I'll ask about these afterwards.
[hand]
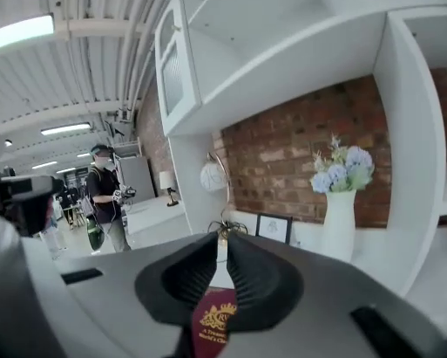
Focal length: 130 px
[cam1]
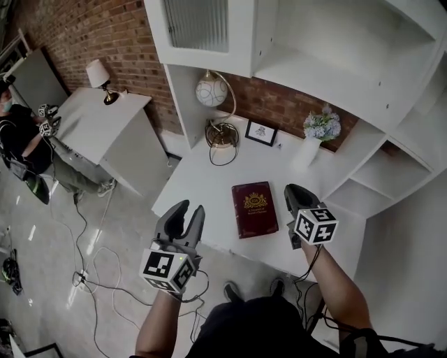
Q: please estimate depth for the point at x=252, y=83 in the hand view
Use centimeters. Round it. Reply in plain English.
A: Around 24 centimeters.
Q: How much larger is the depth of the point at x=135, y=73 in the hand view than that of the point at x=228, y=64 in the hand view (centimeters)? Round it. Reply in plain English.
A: Roughly 92 centimeters.
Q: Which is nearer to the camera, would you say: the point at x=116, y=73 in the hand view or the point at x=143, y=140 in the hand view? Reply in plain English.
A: It's the point at x=116, y=73 in the hand view.
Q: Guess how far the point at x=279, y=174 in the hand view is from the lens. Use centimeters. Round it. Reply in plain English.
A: Close to 54 centimeters.
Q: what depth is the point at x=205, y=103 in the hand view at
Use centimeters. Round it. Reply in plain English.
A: Looks like 31 centimeters.
